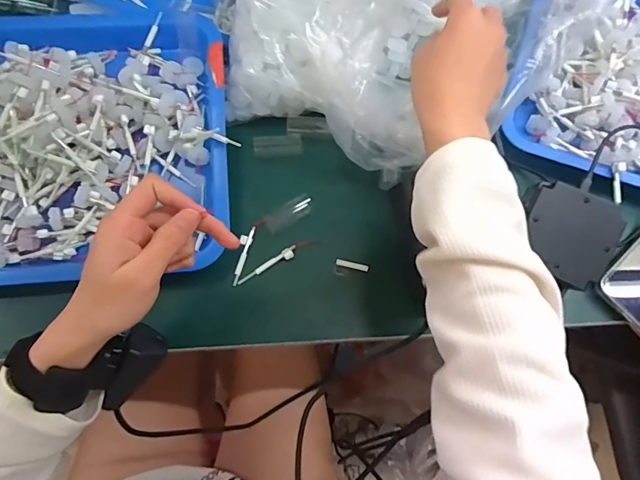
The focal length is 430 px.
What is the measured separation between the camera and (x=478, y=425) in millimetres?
239

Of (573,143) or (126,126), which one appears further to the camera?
(573,143)

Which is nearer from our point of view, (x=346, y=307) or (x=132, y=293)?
(x=132, y=293)

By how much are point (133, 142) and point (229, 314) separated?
0.188 metres

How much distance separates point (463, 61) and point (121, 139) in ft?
1.016

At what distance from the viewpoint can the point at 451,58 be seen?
0.321 m

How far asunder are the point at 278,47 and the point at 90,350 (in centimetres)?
31.0

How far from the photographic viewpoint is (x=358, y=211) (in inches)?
16.69

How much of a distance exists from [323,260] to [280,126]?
0.488 ft

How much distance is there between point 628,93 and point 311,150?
318 millimetres

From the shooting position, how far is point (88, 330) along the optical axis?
27.5 cm

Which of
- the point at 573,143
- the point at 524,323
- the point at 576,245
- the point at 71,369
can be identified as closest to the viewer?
the point at 524,323

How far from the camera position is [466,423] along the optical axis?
0.245 meters

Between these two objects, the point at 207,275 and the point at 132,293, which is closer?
the point at 132,293

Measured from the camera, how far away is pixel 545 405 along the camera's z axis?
22.9 cm

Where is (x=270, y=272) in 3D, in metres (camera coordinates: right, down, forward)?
(-0.048, 0.030, 0.412)

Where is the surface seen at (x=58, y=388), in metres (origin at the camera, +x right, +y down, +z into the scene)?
(-0.179, 0.102, 0.293)

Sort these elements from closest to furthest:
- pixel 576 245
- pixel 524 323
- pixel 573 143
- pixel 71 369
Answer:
pixel 524 323 → pixel 71 369 → pixel 576 245 → pixel 573 143

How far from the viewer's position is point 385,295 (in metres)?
0.410

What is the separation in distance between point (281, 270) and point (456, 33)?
244mm

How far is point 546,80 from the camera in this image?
459 mm

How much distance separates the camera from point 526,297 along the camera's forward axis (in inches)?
10.30

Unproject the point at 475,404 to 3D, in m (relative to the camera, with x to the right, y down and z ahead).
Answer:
(0.086, 0.091, 0.242)
